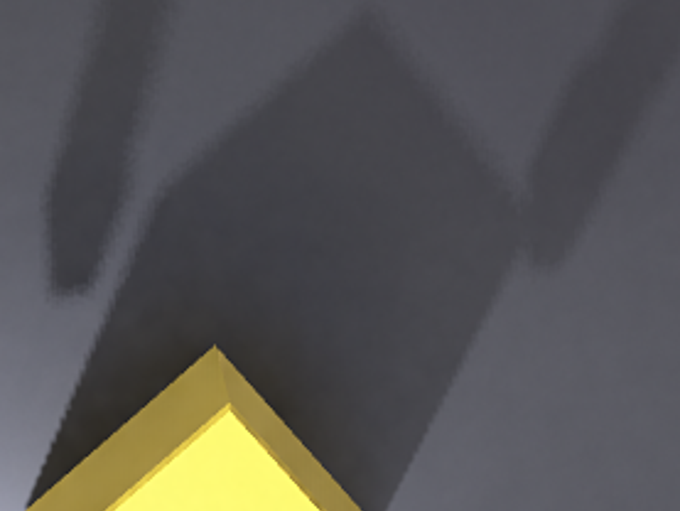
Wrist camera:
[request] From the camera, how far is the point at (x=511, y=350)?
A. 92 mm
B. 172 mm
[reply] B
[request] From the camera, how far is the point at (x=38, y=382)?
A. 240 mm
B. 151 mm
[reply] B
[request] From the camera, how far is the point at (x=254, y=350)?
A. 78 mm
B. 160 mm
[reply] B
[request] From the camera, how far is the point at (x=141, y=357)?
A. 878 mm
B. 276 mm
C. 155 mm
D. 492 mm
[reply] C
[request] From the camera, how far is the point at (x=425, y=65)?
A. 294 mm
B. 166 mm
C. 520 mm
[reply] B
